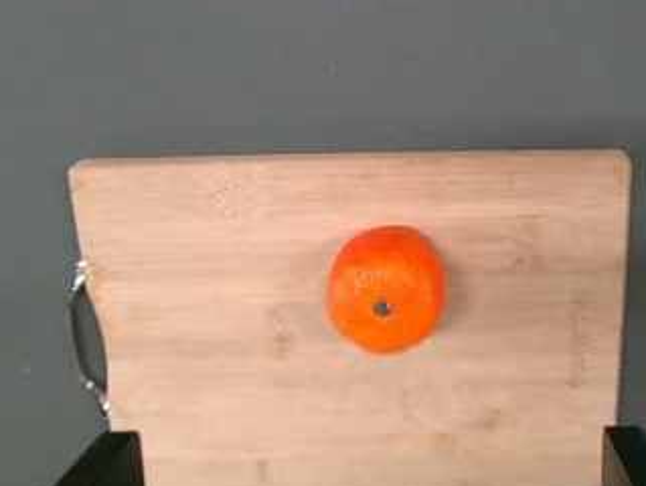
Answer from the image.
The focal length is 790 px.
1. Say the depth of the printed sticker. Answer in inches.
Not in frame
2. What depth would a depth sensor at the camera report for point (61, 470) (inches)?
22.9
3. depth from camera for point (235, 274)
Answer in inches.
19.7
